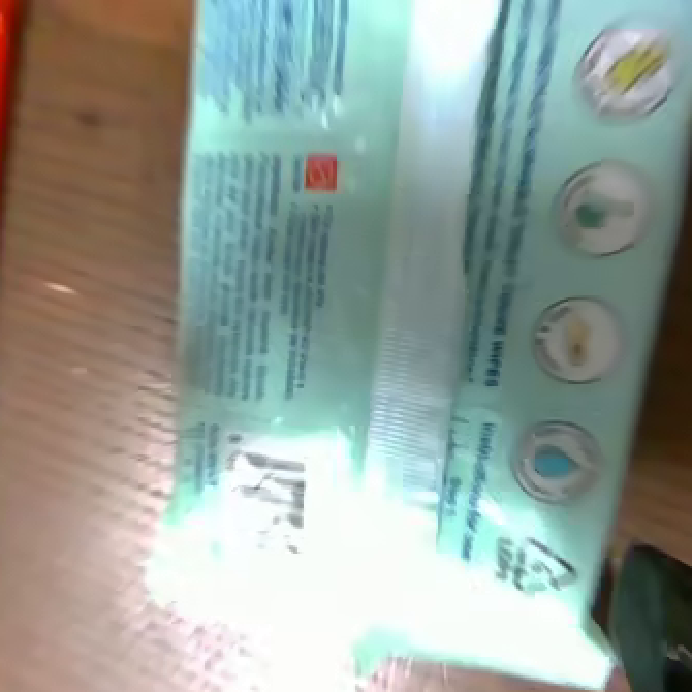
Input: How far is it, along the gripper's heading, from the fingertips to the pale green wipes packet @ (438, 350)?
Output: around 0.9 inches
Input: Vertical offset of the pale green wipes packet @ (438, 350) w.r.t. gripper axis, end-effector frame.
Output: 1.2 inches up
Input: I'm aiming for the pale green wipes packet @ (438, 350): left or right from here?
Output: right
